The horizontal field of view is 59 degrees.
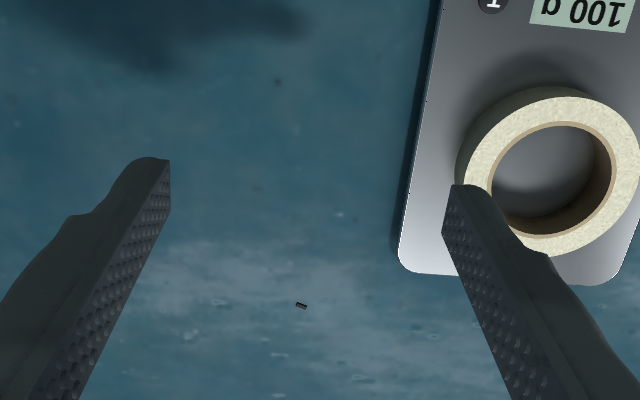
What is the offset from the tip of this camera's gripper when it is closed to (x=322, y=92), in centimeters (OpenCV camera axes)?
(0.5, -7.1, 21.1)

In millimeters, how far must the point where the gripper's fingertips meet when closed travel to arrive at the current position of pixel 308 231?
258

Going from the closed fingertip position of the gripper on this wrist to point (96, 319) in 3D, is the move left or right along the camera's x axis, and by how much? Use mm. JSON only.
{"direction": "left", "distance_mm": 39}

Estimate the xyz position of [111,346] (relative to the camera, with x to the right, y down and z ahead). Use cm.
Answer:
(-17.2, 12.1, 46.9)

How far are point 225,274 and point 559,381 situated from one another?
36.5cm

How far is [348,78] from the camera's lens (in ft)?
1.23

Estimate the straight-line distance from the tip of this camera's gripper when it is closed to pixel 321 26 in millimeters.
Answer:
221

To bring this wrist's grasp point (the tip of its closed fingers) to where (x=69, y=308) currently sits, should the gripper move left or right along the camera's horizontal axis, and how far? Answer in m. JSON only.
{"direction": "left", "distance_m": 0.040}

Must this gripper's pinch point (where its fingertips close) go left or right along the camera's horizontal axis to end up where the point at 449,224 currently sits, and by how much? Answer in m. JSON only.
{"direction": "right", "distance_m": 0.040}

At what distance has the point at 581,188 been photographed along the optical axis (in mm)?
393

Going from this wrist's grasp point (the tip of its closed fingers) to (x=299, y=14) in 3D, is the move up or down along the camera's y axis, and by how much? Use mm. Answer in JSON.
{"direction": "up", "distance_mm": 115}

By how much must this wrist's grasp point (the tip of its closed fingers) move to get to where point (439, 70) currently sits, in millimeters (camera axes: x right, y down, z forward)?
(78, -80, 188)

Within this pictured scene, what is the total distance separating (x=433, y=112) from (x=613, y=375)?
0.29 m

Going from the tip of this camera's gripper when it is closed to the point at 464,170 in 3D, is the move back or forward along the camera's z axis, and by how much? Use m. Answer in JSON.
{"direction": "forward", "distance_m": 0.194}

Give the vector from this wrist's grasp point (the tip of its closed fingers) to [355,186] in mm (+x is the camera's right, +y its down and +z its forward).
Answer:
(28, -9, 241)

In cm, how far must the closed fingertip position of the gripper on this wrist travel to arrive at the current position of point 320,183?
24.0

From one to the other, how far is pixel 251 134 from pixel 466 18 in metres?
0.16

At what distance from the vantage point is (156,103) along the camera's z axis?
0.38m

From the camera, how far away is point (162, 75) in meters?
0.37

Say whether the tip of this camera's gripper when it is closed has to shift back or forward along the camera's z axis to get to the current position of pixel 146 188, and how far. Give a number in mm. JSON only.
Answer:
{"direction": "back", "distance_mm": 25}
